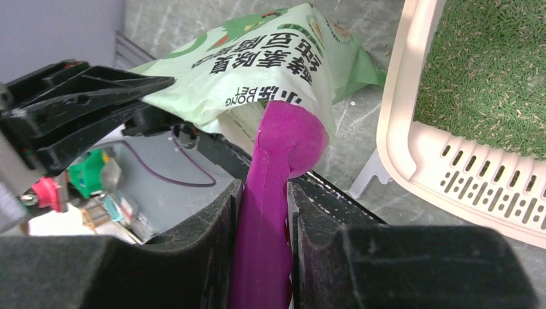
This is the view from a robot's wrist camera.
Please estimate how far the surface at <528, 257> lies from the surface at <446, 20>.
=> 30.1 centimetres.
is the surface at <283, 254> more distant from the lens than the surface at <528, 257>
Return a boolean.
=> False
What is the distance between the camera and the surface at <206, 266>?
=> 6.8 centimetres.
